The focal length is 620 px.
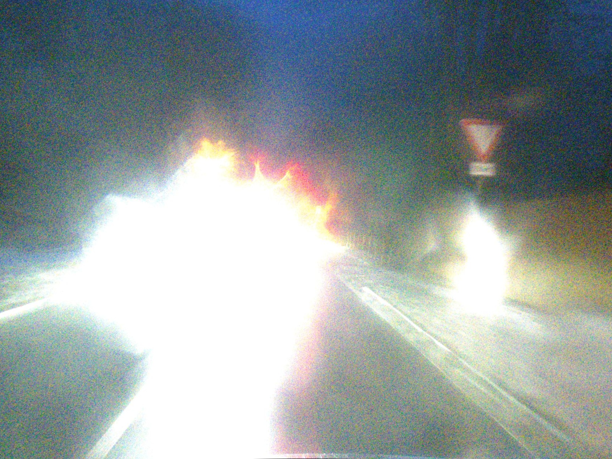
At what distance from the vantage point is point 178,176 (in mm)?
39472

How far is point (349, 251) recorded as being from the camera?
31735mm

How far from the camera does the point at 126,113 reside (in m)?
38.4

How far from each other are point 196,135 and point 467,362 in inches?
1490

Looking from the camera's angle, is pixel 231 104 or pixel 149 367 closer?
pixel 149 367

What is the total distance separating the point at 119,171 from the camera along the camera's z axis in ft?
109

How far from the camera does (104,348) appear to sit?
7.61 meters

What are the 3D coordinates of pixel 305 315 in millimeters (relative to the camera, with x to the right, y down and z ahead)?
(-12, 1399, 10528)

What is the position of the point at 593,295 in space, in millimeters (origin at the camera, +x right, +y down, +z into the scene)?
(4411, 963, 9496)

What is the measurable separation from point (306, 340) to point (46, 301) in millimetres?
6050

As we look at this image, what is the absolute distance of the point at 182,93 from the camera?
129ft

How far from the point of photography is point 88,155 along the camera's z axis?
4570 centimetres

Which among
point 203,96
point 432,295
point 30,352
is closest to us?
point 30,352

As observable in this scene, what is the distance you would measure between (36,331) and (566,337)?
7170 millimetres

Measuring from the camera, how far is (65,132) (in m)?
46.8

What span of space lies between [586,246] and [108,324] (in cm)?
755

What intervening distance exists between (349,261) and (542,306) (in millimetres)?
14712

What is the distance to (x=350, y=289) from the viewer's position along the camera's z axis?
14.7 meters

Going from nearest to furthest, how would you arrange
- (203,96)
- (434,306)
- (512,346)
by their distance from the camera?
(512,346), (434,306), (203,96)

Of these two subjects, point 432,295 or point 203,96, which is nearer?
point 432,295

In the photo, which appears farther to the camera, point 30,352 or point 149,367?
point 30,352

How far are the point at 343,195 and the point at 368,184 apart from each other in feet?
30.3

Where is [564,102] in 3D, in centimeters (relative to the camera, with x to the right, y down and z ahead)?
(753, -353, 1800)
